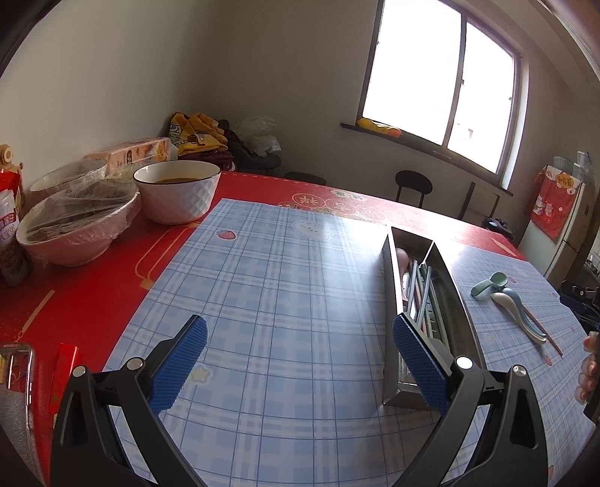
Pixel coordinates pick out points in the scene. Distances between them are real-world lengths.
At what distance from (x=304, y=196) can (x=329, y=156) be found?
2.736 feet

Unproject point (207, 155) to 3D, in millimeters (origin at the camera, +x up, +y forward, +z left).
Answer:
(315, 687, 304)

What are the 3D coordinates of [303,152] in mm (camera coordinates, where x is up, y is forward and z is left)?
(543, 1214, -27)

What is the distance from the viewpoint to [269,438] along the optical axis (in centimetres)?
11.3

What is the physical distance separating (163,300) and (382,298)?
0.785 feet

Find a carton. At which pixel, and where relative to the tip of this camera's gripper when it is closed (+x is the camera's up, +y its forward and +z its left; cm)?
(139,154), offset (28.4, 33.1, 41.5)

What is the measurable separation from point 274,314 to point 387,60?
62.58 inches

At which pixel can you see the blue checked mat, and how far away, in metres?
(281, 281), 0.253 metres

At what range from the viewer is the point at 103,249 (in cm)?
21.6

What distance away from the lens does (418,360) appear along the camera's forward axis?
7.6 centimetres

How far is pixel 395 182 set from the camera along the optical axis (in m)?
1.29

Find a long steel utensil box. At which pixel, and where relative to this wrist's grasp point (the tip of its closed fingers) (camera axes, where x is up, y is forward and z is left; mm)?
[446,285], offset (-12, 122, -193)

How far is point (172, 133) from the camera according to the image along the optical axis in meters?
0.72

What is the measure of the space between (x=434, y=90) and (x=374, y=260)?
1548mm

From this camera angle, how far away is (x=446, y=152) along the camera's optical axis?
4.182 feet

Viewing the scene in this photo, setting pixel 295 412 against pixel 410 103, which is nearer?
pixel 295 412

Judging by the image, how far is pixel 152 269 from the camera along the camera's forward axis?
0.740 ft

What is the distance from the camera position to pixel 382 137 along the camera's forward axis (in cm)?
115.5

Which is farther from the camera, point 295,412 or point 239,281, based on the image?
point 239,281

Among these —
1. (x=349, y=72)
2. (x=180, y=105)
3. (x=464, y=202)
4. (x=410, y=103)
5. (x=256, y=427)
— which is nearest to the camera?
(x=256, y=427)
